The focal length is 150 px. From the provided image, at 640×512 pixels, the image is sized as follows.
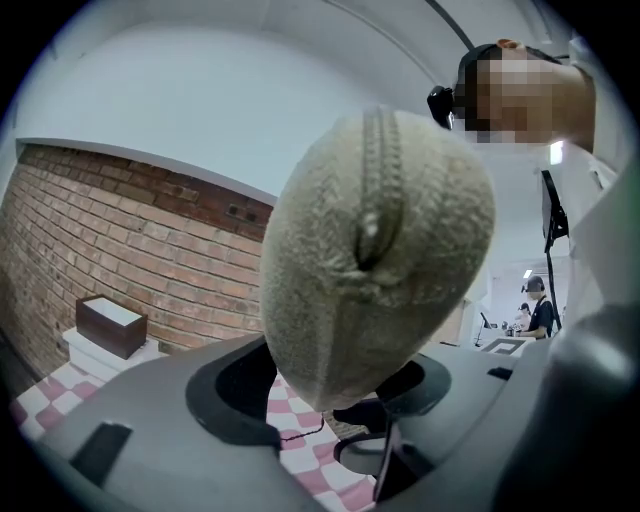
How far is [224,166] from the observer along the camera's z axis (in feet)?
1.295

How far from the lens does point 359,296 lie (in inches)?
2.05

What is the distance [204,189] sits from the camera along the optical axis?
47.8 centimetres

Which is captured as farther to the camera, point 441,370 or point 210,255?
point 210,255

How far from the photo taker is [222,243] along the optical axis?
1.668ft

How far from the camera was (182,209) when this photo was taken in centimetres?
44.0

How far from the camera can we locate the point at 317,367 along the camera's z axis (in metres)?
0.066

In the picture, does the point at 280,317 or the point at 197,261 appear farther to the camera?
the point at 197,261

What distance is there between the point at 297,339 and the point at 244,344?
39 mm

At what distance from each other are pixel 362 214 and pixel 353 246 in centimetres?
1.1

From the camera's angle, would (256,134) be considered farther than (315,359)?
Yes

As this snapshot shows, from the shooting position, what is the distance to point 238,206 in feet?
1.769

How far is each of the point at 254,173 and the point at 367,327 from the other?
21.50 inches

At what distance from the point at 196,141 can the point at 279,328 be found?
643 millimetres

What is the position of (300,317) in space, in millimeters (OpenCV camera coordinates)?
(-8, 25, 61)

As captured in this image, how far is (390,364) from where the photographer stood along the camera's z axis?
6.0cm

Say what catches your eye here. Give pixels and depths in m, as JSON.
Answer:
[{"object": "case", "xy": [375, 261], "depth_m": 0.050}]

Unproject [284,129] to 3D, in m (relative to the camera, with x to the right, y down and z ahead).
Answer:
(-0.138, -0.521, 0.489)
